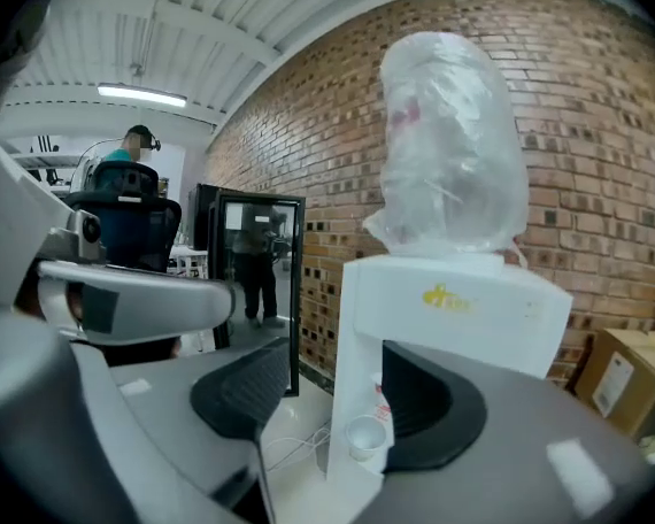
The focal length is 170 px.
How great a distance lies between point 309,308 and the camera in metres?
0.908

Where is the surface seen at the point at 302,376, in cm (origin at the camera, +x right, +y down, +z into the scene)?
(-15.9, 71.2, 97.2)

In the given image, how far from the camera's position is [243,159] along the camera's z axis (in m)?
1.359

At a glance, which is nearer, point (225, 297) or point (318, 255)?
point (225, 297)

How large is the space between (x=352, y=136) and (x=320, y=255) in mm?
570

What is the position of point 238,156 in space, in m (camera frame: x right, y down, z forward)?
(-0.873, -1.011, 1.436)

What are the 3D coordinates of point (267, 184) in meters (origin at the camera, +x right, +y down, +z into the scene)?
(-0.417, -0.529, 1.102)

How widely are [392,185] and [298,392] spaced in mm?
1014

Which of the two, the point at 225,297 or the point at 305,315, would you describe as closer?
the point at 225,297

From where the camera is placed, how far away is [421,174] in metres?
0.205

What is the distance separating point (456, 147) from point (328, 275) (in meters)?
0.695

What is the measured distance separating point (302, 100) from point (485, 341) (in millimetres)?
1339

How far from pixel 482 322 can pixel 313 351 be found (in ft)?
3.050

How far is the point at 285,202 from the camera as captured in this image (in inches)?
26.88

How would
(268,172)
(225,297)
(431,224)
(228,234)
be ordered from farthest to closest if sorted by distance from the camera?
(268,172) → (228,234) → (431,224) → (225,297)

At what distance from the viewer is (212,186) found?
3.479 feet

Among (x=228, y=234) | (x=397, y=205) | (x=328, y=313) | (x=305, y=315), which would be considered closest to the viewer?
(x=397, y=205)

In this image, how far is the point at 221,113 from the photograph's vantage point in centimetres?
200.8

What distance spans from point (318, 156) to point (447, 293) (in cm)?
86.2

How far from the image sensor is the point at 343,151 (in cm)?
69.8

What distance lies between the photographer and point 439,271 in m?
0.167

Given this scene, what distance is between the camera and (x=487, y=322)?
0.436 feet

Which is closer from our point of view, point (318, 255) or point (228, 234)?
point (228, 234)
